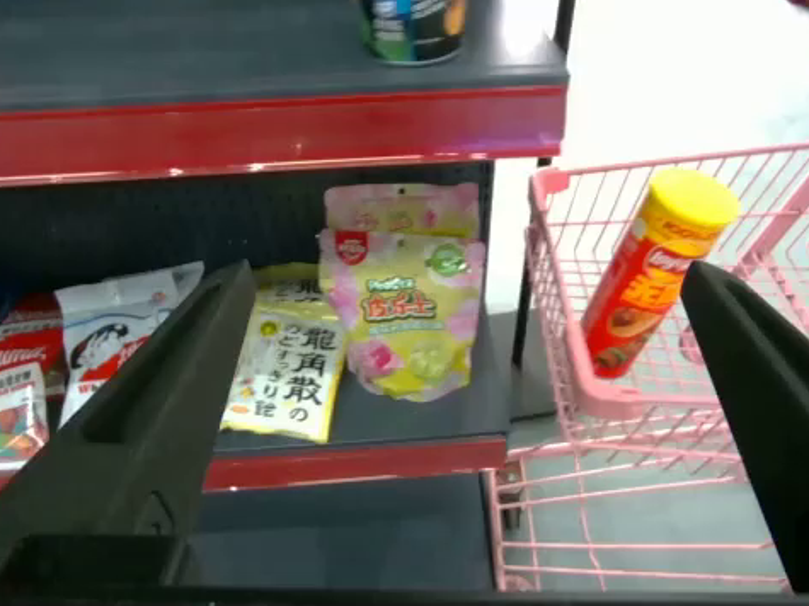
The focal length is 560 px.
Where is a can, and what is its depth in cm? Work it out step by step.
Position in the image: (414, 21)
Endpoints: (361, 28), (464, 28)
Apparent size = 464 - 361 = 103 px
True size ≈ 6.2 cm
Distance = focal length * true size / apparent size = 560 * 6.2 / 103 = 33.7 cm
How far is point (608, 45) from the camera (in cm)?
261.7
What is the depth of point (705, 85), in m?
2.38
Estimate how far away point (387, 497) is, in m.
1.00
